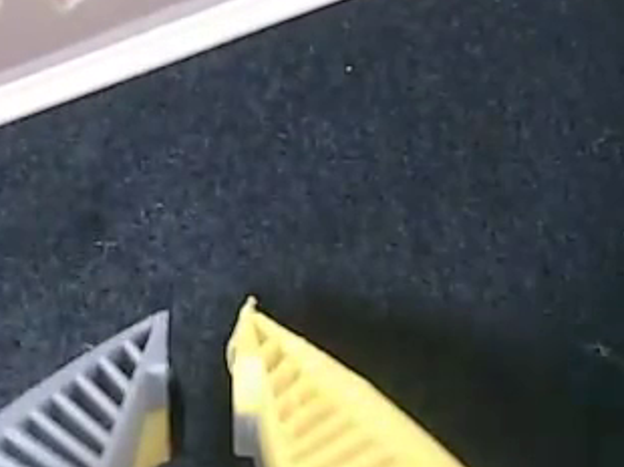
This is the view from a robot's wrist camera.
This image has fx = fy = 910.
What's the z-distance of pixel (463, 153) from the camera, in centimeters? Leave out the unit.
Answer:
14.6
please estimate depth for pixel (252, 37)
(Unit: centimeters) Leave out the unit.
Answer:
14.5
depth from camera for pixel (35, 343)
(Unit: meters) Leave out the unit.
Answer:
0.138
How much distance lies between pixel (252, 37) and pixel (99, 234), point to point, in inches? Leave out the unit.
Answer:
1.6
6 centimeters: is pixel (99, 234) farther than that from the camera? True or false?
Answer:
true
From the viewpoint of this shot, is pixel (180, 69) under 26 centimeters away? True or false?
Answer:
true
